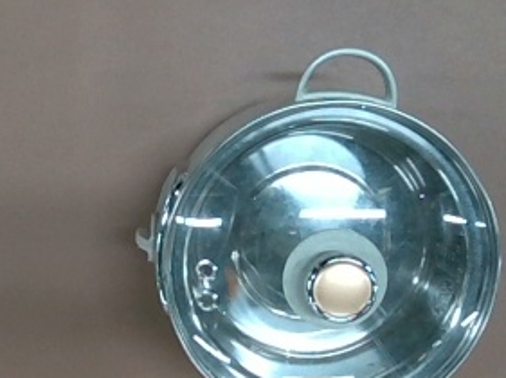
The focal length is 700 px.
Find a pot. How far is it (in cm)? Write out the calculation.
Location: (319, 243)
Edge pixels: (188, 356), (464, 162)
Size in pixels = sqrt((464 - 188)**2 + (356 - 162)**2) = 337 px
Physical size ~ 24.1 cm
Depth = focal length * physical size / size in pixels = 700 * 24.1 / 337 = 50.1 cm
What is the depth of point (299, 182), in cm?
59.3
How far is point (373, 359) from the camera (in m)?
0.551
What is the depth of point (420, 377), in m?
0.521
